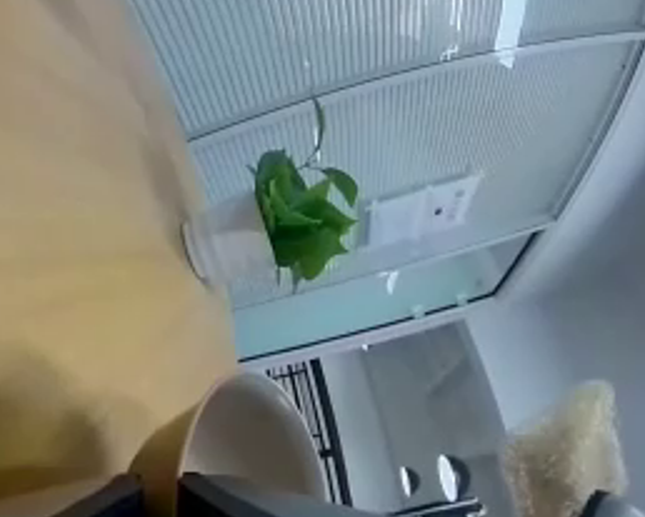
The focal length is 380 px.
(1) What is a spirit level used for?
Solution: It is used to check whether a surface is perfectly horizontal or vertical.
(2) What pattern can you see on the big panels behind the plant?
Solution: They are covered in fine, closely spaced parallel lines.
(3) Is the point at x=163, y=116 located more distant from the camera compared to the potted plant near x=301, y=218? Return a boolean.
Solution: True
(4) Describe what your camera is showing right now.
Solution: The view is tilted sideways and shows a leafy green plant in a white pot on a light tan tabletop, with an open cup-like container near the gripper and glass panels behind.
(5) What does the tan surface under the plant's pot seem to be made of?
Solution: It seems to be made of wood.
